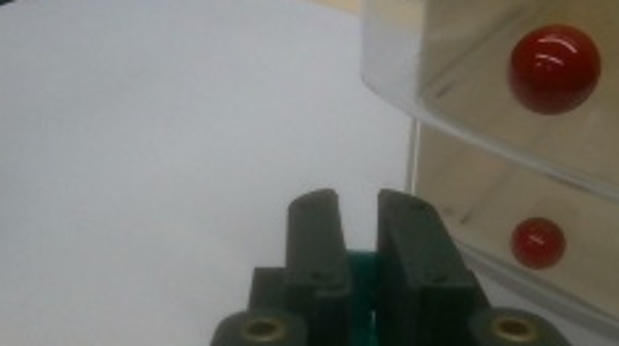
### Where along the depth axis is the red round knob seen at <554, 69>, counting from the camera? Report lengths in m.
The red round knob seen at <554, 69> sits about 0.108 m away.

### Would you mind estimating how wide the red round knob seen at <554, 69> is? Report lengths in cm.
It's about 1.6 cm across.

